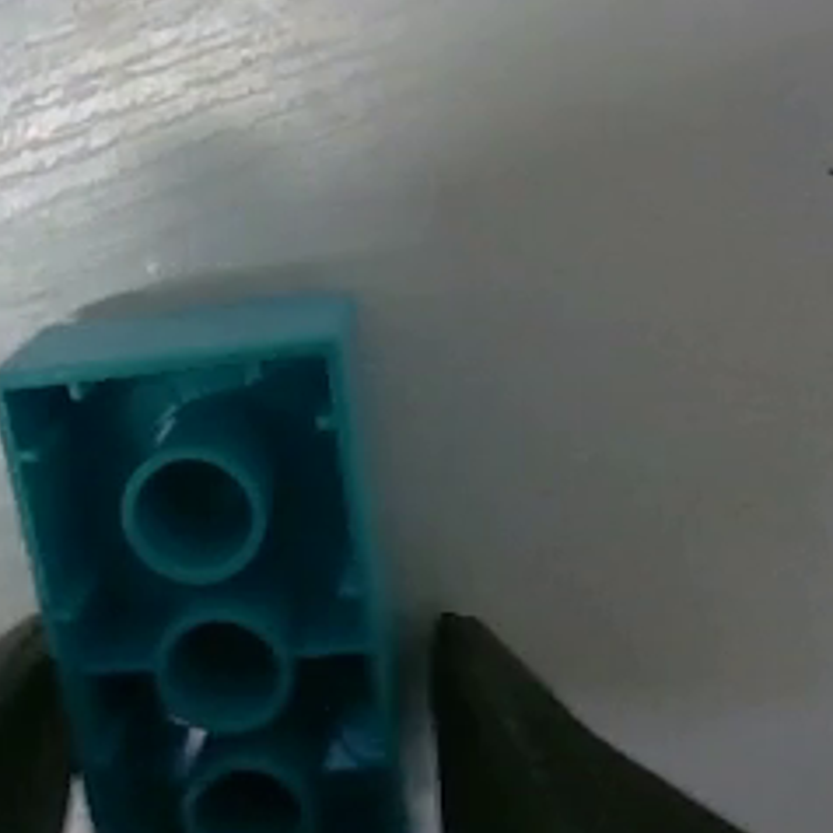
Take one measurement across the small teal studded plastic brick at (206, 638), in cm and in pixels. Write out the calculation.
Physical size ≈ 3.1 cm
Edges: (55, 657), (391, 615)
Apparent size = sqrt((391 - 55)^2 + (657 - 615)^2) = 339 px
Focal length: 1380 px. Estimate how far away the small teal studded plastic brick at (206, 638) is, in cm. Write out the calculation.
Distance = focal length * physical size / apparent size = 1380 * 3.1 / 339 = 12.6 cm
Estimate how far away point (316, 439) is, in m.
0.127
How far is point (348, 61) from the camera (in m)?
0.130
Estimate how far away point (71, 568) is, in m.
0.129
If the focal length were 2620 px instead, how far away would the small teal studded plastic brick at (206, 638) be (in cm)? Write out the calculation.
Distance = focal length * physical size / apparent size = 2620 * 3.1 / 339 = 24.0 cm
